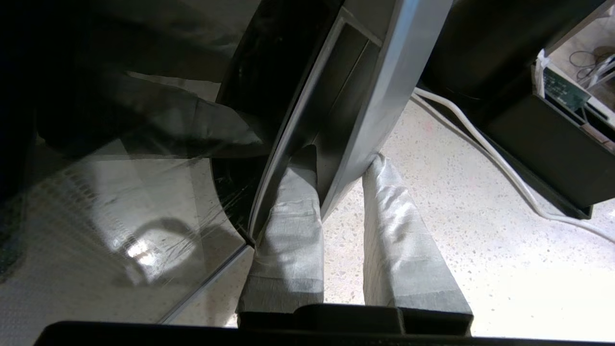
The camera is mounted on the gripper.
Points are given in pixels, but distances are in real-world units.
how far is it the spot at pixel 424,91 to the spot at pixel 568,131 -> 16.0 cm
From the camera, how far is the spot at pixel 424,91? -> 40.2 cm
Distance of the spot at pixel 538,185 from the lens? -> 37.6 cm
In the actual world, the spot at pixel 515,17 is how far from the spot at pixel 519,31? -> 2.1 cm
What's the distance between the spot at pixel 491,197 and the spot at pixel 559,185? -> 9.3 cm
